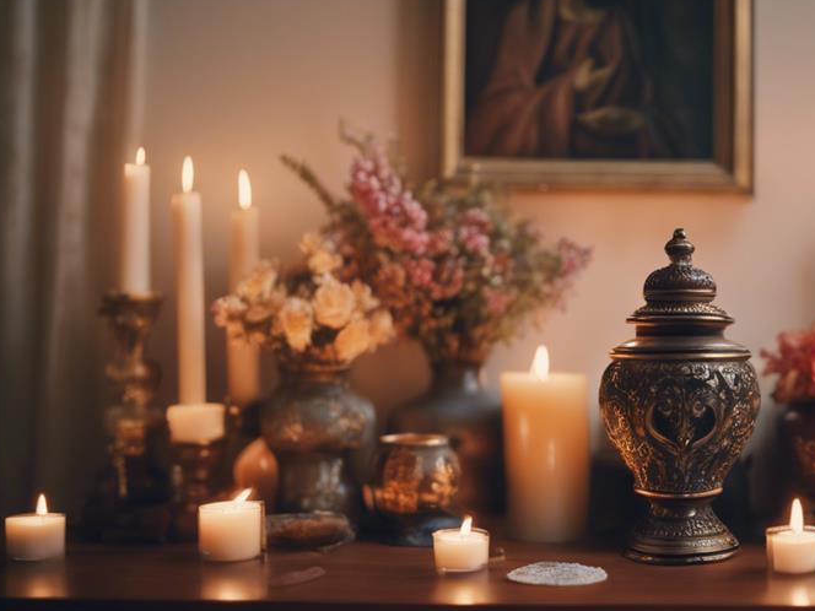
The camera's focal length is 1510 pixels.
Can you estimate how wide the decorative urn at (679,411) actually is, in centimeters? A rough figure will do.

Around 12 cm across.

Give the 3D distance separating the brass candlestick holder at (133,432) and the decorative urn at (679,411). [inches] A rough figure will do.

Approximately 19 in.

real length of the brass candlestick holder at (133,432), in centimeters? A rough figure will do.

21 cm.

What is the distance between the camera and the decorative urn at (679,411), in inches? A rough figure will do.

46 in.

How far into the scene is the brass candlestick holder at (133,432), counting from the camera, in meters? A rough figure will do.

1.31 m, roughly.

